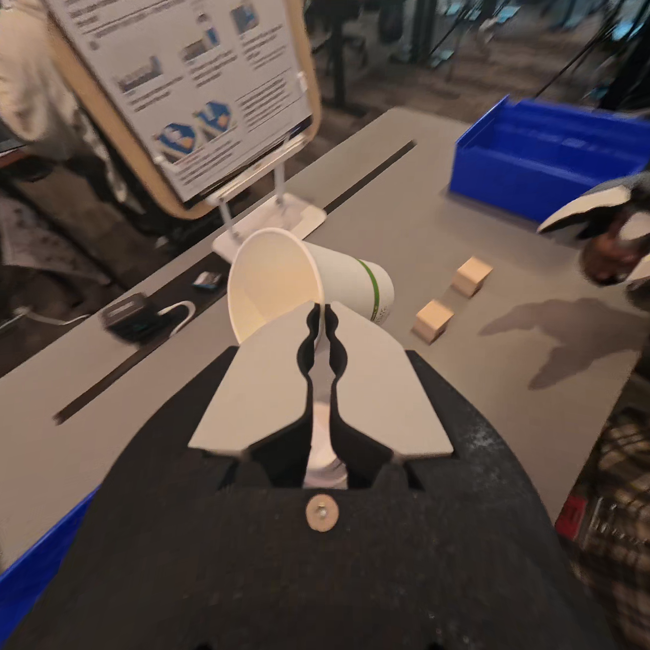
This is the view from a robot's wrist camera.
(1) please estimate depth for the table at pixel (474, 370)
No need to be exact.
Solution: roughly 40 centimetres
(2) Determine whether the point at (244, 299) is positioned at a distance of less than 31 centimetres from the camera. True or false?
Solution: true
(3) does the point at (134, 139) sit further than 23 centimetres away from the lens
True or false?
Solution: true
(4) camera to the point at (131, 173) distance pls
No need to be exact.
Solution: roughly 99 centimetres
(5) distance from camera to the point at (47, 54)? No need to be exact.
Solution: roughly 72 centimetres
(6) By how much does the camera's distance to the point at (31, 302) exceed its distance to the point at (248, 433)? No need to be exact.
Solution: roughly 161 centimetres
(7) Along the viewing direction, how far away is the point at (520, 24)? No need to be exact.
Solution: roughly 285 centimetres
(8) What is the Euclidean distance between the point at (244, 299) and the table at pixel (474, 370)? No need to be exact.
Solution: roughly 36 centimetres
